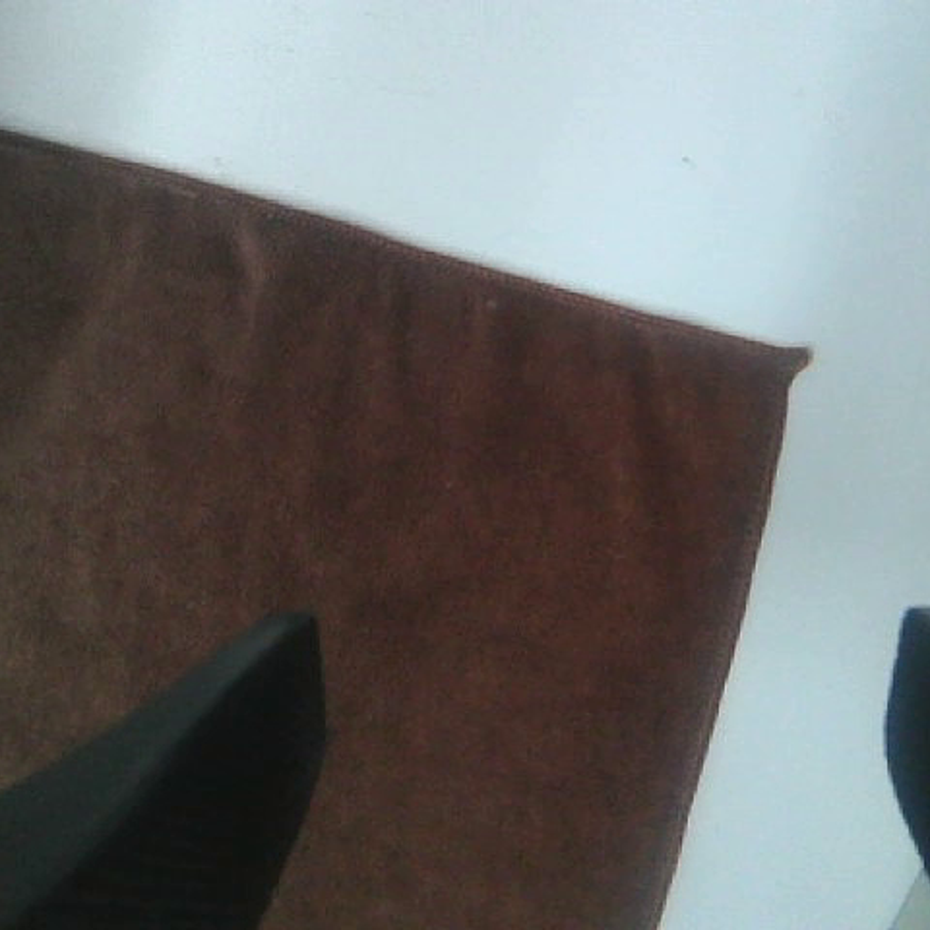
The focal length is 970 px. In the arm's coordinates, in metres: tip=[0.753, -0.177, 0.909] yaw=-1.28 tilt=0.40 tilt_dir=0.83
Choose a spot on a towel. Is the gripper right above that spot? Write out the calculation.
Towel: at (371, 543)
Spot straight below the gripper: (710, 530)
Gap right in the picture ≈ -0.103 m
Gap up in the picture ≈ -0.008 m
Picture right, in the arm's axes = (cos(yaw), sin(yaw)) = (cos(-1.28), sin(-1.28)) = (0.287, -0.958)
Picture up, in the arm's axes = (-sin(yaw), cos(yaw)) = (0.958, 0.287)
Move = gap right * picture right + gap up * picture up = -0.103 * (0.287, -0.958) + (-0.008) * (0.958, 0.287) = (-0.037, 0.096) m
Goal = tip + move = (0.753, -0.177) + (-0.037, 0.096) = (0.716, -0.081) m
Distance to move = sqrt((-0.037)^2 + 0.096^2) = 0.103 m
Lined up (within 0.02 m)? 0.103 >= 0.02, so no
